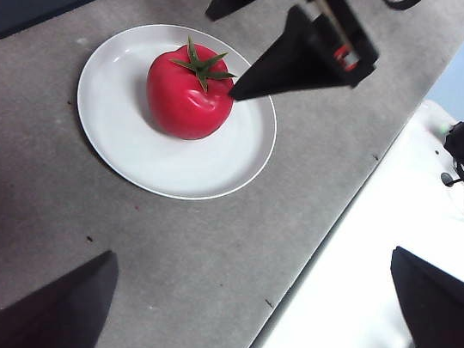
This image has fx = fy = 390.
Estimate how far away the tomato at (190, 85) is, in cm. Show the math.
Physical size ≈ 8.6 cm
Edges: (190, 39), (190, 138)
Size in the image = 138 - 39 = 99 px
Depth = focal length * physical size / size in the image = 390 * 8.6 / 99 = 33.9 cm
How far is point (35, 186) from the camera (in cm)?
30.9
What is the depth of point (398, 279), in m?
0.12
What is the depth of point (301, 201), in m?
0.40
